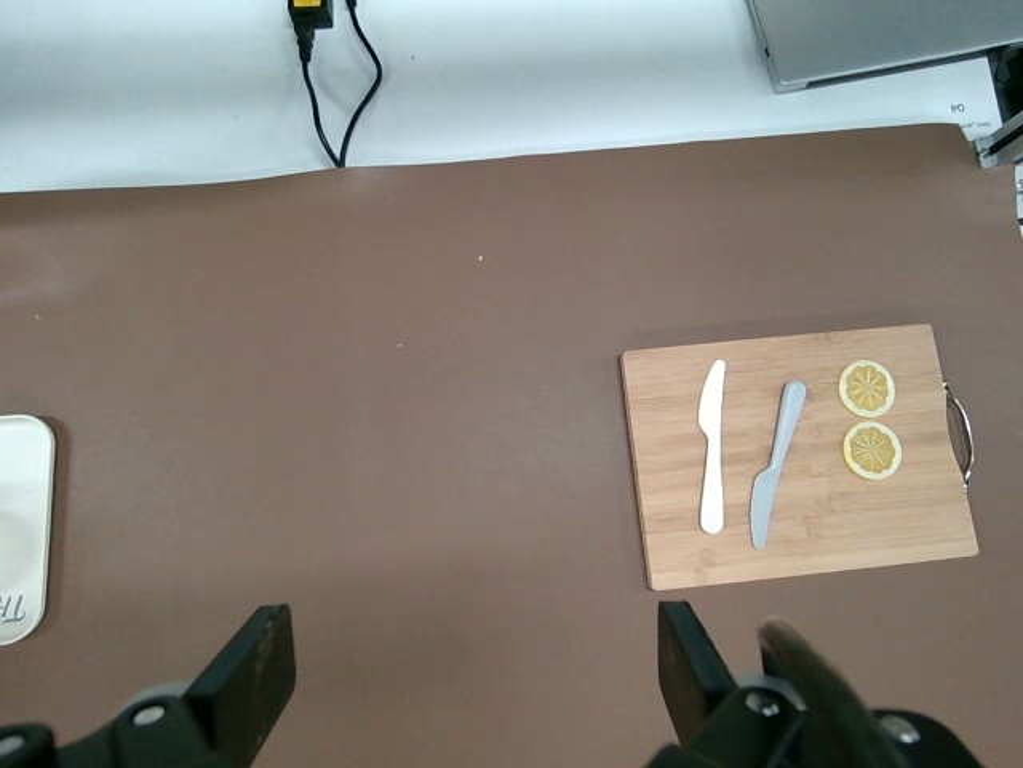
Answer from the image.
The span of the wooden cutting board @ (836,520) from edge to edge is 13 inches.
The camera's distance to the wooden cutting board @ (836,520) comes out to 24 inches.
